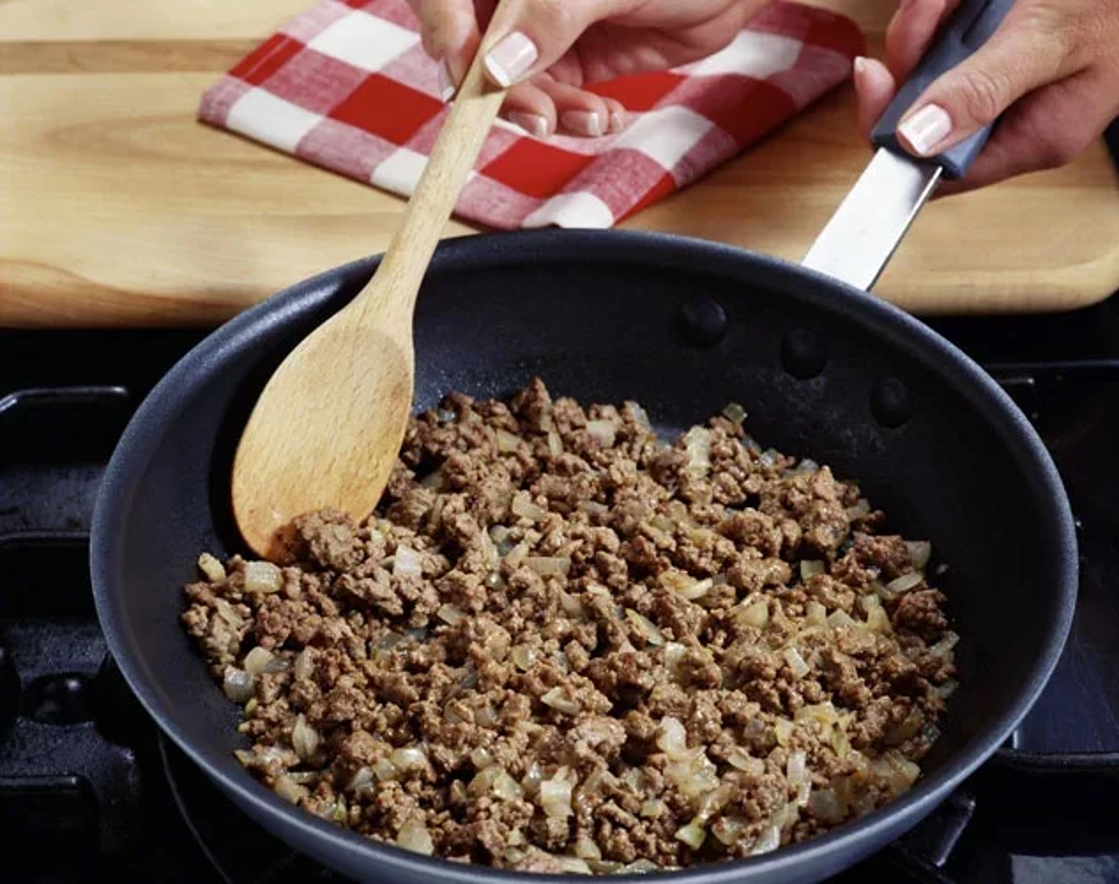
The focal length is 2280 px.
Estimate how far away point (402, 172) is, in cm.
82.2
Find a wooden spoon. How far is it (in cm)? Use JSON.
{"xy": [356, 361], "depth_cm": 67.9}
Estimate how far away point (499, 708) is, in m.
0.623
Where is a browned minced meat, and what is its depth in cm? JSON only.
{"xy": [587, 646], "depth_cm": 64.8}
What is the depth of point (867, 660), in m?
0.648
